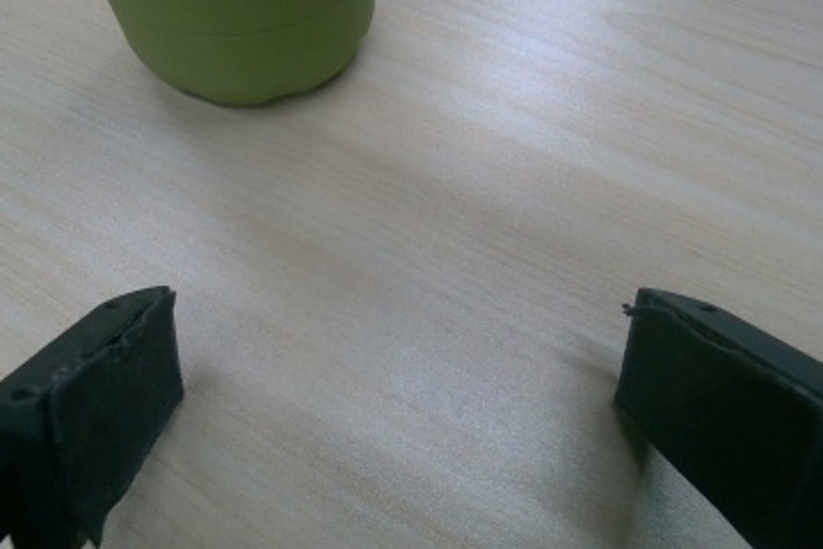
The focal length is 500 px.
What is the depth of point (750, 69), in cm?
14.5
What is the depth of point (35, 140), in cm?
13.3
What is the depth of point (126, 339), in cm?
6.8
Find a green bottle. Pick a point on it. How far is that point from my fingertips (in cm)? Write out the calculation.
Where the fingertips would meet: at (390, 303), depth ~ 11.2 cm
Green bottle: at (243, 51), depth ~ 11.7 cm
Ahead = object depth - fingertip depth = 11.7 - 11.2 = 0.5 cm
Right of the fingertips ~ -3.4 cm
Down from the fingertips ~ -5.9 cm
Distance = sqrt(ahead**2 + right**2 + down**2) = sqrt(0.5**2 + (-3.4)**2 + (-5.9)**2) = 6.8 cm
